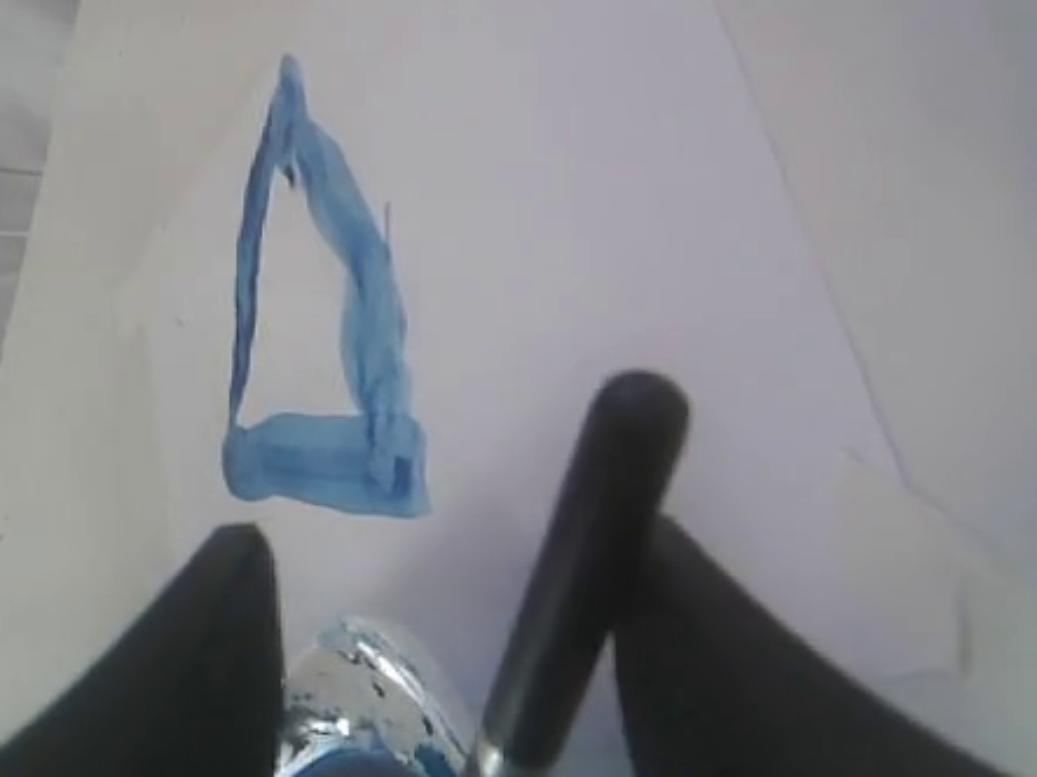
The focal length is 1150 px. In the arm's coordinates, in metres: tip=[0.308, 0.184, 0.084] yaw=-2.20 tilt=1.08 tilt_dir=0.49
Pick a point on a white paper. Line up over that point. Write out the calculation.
White paper: at (609, 141)
Where the gripper would land: (934, 560)
Offset right in the image ≈ -0.069 m
Offset up in the image ≈ 0.070 m
Image right, in the arm's axes = (cos(yaw), sin(yaw)) = (cos(-2.20), sin(-2.20)) = (-0.589, -0.808)
Image up, in the arm's axes = (-sin(yaw), cos(yaw)) = (0.808, -0.589)
Move = offset right * image right + offset up * image up = -0.069 * (-0.589, -0.808) + 0.070 * (0.808, -0.589) = (0.097, 0.015) m
New position = tip + move = (0.308, 0.184) + (0.097, 0.015) = (0.405, 0.199) m
Length of the move = sqrt(0.097^2 + 0.015^2) = 0.098 m
Lined up already (within 0.02 m)? 0.098 >= 0.02, so no
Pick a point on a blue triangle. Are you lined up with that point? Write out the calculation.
Blue triangle: at (310, 340)
Where the gripper would land: (934, 560)
Offset right in the image ≈ -0.199 m
Offset up in the image ≈ 0.029 m
Image right, in the arm's axes = (cos(yaw), sin(yaw)) = (cos(-2.20), sin(-2.20)) = (-0.589, -0.808)
Image up, in the arm's axes = (-sin(yaw), cos(yaw)) = (0.808, -0.589)
Move = offset right * image right + offset up * image up = -0.199 * (-0.589, -0.808) + 0.029 * (0.808, -0.589) = (0.141, 0.144) m
New position = tip + move = (0.308, 0.184) + (0.141, 0.144) = (0.449, 0.328) m
Length of the move = sqrt(0.141^2 + 0.144^2) = 0.202 m
Lined up (within 0.02 m)? 0.202 >= 0.02, so no
